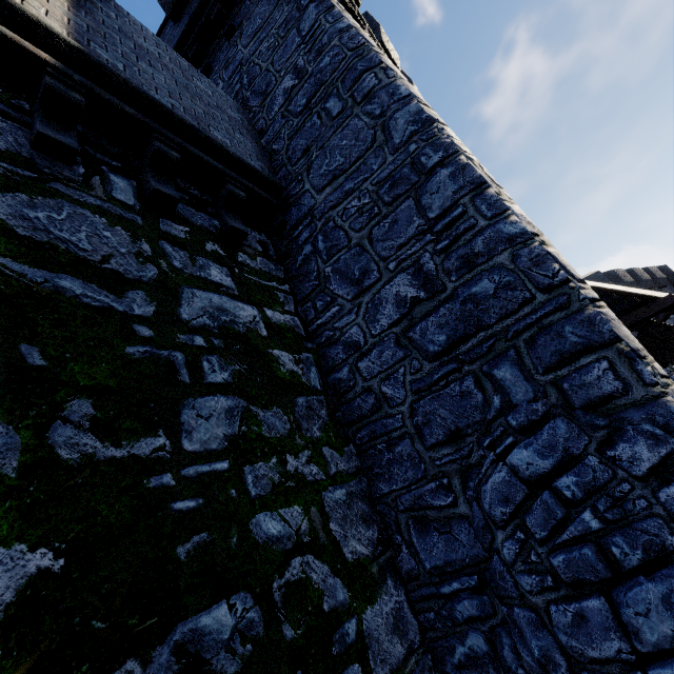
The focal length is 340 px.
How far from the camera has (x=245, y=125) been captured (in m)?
6.34

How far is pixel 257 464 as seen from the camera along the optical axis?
9.77 feet

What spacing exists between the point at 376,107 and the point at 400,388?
13.0ft

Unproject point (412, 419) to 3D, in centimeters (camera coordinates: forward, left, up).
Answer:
(375, -84, -92)

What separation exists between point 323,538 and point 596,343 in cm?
295

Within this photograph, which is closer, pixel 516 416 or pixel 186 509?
pixel 186 509

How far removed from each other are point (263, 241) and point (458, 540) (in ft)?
15.5

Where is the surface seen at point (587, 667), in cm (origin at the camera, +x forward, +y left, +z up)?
(240, -178, -235)

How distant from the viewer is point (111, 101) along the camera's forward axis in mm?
3668

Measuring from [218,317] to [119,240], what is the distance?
1151mm

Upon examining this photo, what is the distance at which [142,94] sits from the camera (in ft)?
13.2

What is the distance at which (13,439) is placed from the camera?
1.88 meters

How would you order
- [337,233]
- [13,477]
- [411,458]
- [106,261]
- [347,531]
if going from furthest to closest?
[337,233], [411,458], [347,531], [106,261], [13,477]

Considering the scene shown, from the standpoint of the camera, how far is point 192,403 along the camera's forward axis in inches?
112

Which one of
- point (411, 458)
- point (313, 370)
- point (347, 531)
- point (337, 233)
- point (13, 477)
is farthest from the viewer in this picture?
point (337, 233)

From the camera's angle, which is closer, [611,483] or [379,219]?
[611,483]

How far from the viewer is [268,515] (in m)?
2.78

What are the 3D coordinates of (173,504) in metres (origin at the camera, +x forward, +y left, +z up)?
(2.30, 1.12, -1.15)

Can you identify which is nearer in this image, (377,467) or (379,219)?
(377,467)

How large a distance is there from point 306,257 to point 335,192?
1.05 metres

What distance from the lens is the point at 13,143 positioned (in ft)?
9.68

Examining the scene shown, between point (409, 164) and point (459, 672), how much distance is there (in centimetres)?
543

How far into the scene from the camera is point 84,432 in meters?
2.15
